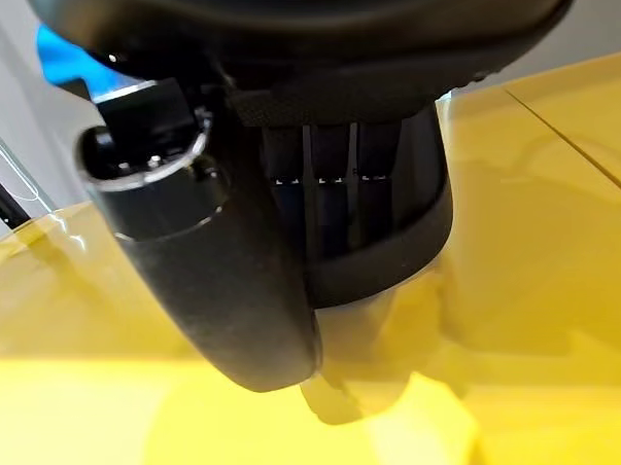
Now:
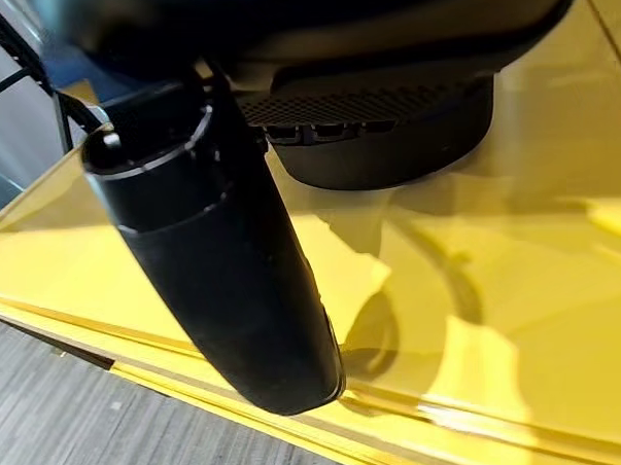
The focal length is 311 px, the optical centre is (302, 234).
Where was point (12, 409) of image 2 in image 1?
out of view
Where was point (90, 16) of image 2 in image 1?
on the gripper
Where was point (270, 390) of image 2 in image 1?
on the gripper
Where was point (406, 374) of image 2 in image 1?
out of view
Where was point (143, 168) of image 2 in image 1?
on the gripper
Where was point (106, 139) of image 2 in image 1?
on the gripper
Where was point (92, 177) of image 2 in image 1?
on the gripper
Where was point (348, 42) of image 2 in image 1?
on the gripper
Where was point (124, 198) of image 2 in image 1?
on the gripper
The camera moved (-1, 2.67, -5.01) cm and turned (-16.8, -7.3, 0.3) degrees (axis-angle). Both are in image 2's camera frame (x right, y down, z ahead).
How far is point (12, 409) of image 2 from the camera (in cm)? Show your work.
Match in image 1: out of view, so can't triangulate
Estimated depth ~ 112.3 cm
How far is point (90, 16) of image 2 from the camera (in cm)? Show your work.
Match in image 1: it moves with the camera, so can't triangulate
Estimated depth ~ 4.3 cm
